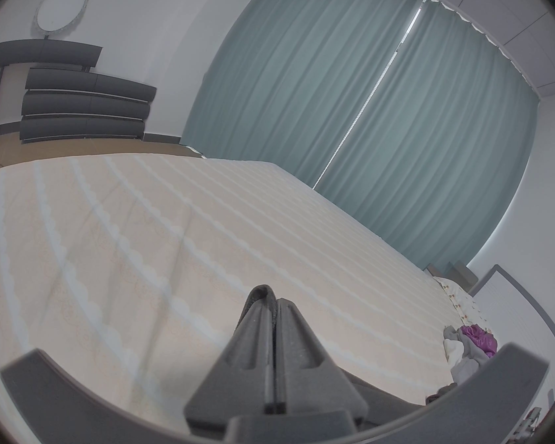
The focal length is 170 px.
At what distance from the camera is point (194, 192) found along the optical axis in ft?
1.141

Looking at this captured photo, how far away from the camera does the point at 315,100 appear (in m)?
1.190

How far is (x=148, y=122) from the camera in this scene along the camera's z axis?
1290 mm

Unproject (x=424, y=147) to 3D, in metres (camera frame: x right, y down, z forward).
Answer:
(1.165, -0.573, 1.011)

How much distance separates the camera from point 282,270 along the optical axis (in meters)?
0.293

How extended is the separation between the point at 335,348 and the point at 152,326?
0.228 meters

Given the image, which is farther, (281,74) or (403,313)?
(281,74)

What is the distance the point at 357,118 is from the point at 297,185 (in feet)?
2.652

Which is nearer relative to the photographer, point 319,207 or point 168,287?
point 168,287

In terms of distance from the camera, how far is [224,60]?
1.285 metres

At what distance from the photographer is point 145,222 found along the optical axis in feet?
0.690

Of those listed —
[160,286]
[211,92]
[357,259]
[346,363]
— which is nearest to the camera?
[160,286]

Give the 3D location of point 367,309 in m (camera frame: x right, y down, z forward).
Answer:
(0.192, 0.187, 0.317)

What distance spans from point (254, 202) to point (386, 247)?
874 millimetres

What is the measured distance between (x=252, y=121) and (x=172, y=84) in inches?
36.79

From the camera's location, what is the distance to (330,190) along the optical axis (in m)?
1.382

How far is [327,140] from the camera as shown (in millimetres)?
1264

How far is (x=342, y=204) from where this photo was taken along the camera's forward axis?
54.33 inches

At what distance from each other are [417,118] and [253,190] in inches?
56.29

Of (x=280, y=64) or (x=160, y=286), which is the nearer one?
(x=160, y=286)

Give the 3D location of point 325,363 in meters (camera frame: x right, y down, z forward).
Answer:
(0.017, 0.051, 0.050)

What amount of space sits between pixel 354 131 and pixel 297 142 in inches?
18.85

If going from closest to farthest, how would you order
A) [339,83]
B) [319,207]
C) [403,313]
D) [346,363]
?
[346,363] → [403,313] → [319,207] → [339,83]
